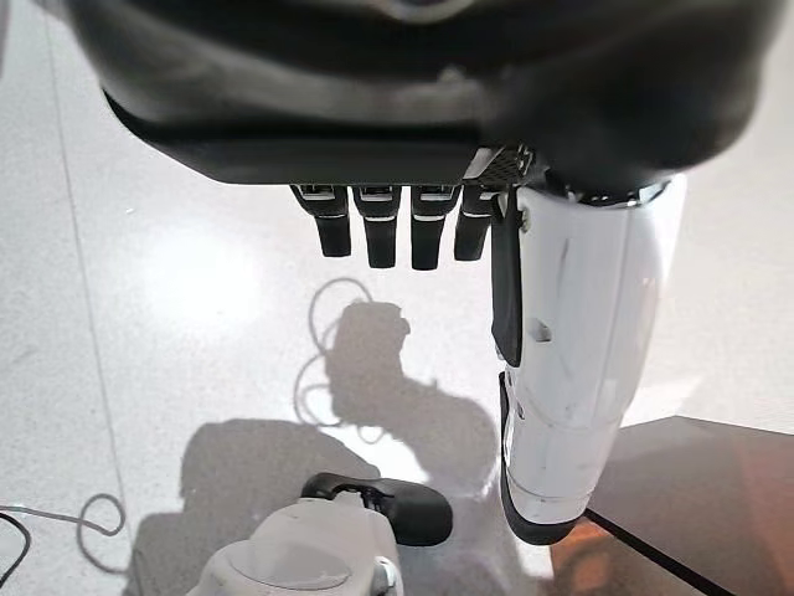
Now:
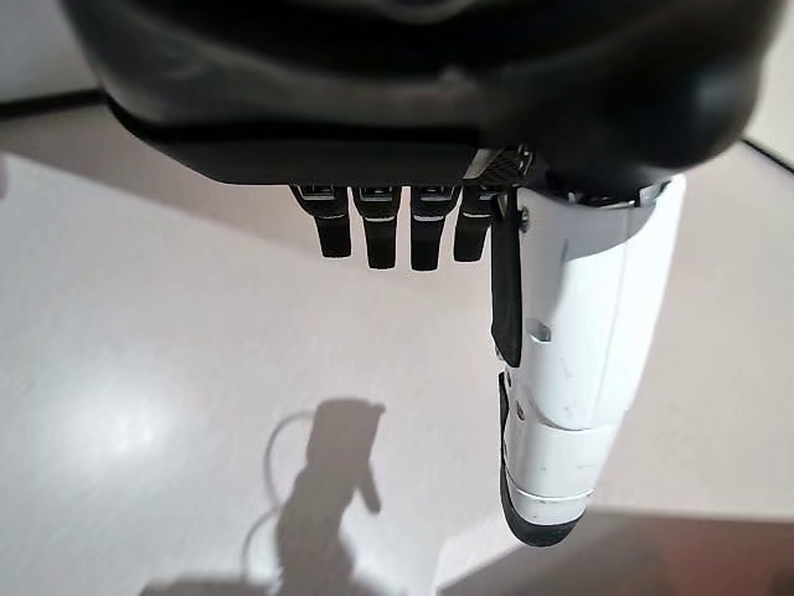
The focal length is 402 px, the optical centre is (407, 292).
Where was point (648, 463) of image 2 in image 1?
[751, 382]
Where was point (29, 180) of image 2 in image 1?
out of view
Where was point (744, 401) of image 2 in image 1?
out of view
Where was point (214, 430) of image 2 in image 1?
[301, 276]
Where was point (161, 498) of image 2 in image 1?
[254, 330]
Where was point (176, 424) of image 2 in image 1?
[267, 265]
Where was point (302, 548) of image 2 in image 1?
[380, 395]
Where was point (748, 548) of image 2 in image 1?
out of view
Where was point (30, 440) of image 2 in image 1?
[137, 260]
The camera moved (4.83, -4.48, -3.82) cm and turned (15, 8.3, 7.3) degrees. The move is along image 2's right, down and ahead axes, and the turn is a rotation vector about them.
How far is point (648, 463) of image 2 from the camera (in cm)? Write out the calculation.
Match in image 1: (751, 382)
Lens distortion: small
Corrected for the turn = (751, 382) rotated by (-15, -8.3, -7.3) degrees = (697, 443)
Disparity in x = 697 - 648 = 49 px
Pixels from centre = 697 - 407 = 290 px
Depth = (focal length * move right - pixels from centre * move ahead) / disparity = (402 * 4.83 - 290 * (-3.82)) / 49 = (1941.66 - (-1107.8)) / 49 = 3049.46 / 49 = 62.2 cm
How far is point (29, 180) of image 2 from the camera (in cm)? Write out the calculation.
Match in image 1: out of view, so can't triangulate
Estimated depth ≈ 72.2 cm
